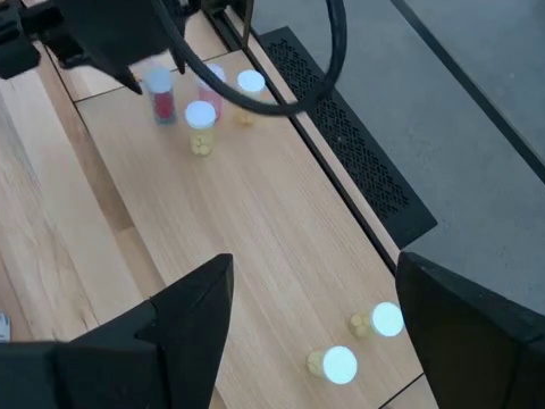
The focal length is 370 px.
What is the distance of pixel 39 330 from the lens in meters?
0.344

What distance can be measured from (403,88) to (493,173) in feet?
1.737

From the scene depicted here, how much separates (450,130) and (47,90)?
5.069ft

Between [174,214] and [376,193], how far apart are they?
1.674 ft

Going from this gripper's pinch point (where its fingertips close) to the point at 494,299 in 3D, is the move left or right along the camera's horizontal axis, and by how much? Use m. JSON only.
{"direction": "right", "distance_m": 0.031}

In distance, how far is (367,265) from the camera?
367 millimetres

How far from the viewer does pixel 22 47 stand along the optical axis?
0.782 feet

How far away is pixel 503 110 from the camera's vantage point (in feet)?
5.451

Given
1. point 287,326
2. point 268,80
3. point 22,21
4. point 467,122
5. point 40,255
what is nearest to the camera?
point 22,21

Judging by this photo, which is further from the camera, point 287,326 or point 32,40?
point 287,326

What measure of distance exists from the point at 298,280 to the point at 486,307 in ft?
0.946

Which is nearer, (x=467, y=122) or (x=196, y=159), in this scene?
(x=196, y=159)

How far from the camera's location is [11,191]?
38.8 centimetres

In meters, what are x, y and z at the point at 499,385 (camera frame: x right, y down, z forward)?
(0.038, 0.031, 0.060)

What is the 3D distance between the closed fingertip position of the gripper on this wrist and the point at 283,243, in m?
0.255

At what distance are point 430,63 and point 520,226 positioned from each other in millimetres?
840

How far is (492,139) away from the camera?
158.5 cm

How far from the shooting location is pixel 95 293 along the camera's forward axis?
0.364 m

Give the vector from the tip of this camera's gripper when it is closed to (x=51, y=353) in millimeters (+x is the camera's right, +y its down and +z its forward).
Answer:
(-36, -4, -72)

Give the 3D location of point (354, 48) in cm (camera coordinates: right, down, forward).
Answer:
(37.7, -71.3, 167.4)

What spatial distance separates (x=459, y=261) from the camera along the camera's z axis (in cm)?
133.7

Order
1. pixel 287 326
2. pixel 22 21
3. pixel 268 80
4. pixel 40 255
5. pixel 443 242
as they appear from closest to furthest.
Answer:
pixel 22 21, pixel 287 326, pixel 40 255, pixel 268 80, pixel 443 242

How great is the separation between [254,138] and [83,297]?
234 millimetres

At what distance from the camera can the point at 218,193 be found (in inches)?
14.68

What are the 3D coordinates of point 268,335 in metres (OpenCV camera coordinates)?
(-0.003, 0.117, 0.329)

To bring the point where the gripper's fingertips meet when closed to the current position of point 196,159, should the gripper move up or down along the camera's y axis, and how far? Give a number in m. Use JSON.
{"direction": "up", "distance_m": 0.065}

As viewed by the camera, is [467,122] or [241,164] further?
[467,122]
